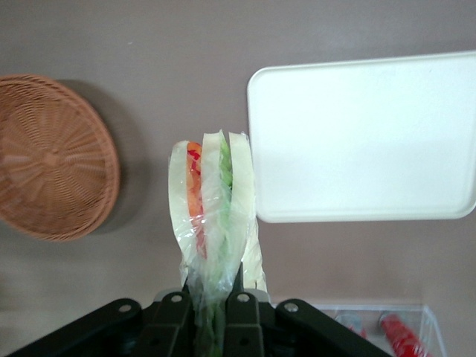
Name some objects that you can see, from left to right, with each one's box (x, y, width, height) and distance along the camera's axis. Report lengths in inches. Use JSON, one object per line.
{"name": "brown wicker basket", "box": [0, 74, 120, 167], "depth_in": 21.1}
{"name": "white rectangular tray", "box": [248, 52, 228, 170], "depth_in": 18.8}
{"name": "clear plastic container", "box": [314, 305, 134, 52], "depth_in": 22.3}
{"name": "red bottle", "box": [380, 314, 51, 43], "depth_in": 19.3}

